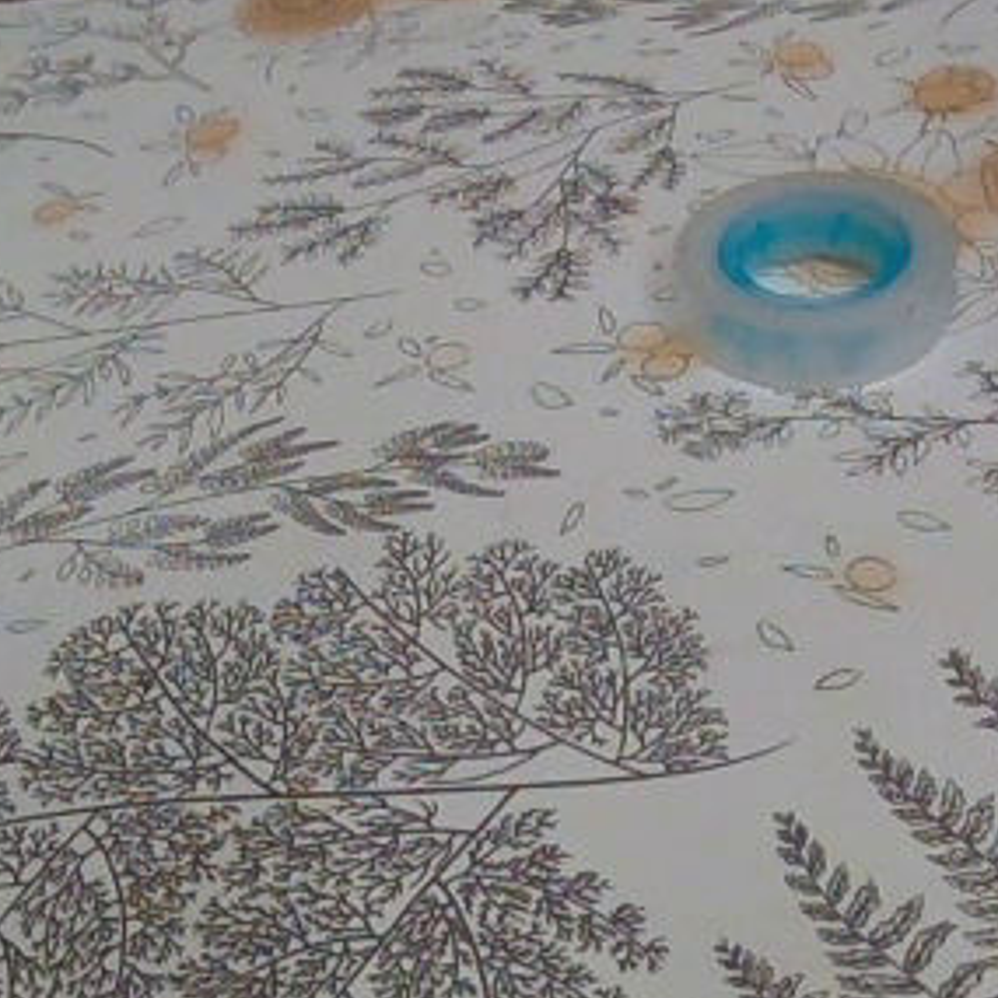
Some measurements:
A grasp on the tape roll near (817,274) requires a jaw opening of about 4.9 centimetres.
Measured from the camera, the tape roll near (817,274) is 25.3 centimetres away.
